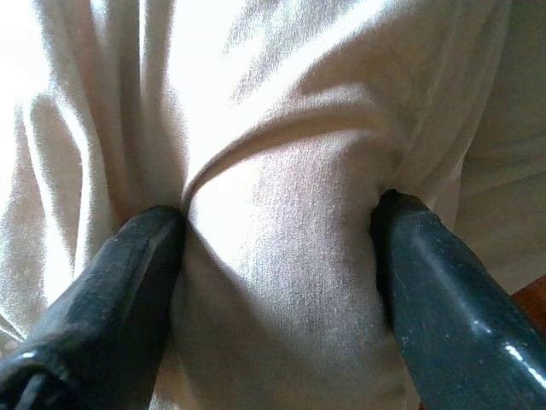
Q1. Does the surface at x=394, y=259 lie beyond 5 inches of the camera? Answer in JSON.
A1. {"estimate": false}

Q2. Range to the surface at x=186, y=177? In inches, please. Answer in JSON.
A2. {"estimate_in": 3.4}

Q3. What is the depth value of the surface at x=163, y=312? In inches, please. Answer in JSON.
A3. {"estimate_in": 3.0}

Q4. How long would a straight line from the surface at x=353, y=398 to the surface at x=394, y=259 be? In inches, please. Answer in JSON.
A4. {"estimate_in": 1.3}

